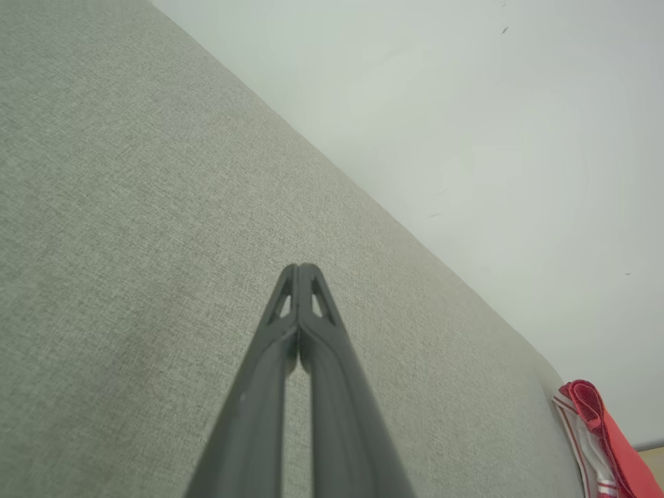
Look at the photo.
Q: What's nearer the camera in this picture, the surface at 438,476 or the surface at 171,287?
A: the surface at 171,287
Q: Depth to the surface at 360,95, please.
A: 50.4 cm
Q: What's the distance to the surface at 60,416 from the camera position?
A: 10.6 cm
